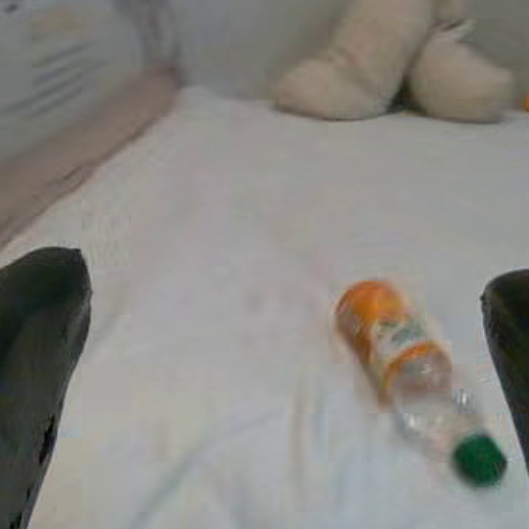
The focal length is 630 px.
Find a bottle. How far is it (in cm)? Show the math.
Position in the image: (409, 367)
Edges: (359, 284), (477, 483)
Size in the image = √((477 − 359)² + (483 − 284)²) = 231 px
Physical size ≈ 17.3 cm
Distance = focal length × physical size ÷ size in the image = 630 × 17.3 ÷ 231 = 47.2 cm
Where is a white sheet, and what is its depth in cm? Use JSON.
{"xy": [232, 471], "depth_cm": 40.2}
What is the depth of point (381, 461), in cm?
40.7
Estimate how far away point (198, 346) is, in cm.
51.1
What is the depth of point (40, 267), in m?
0.096
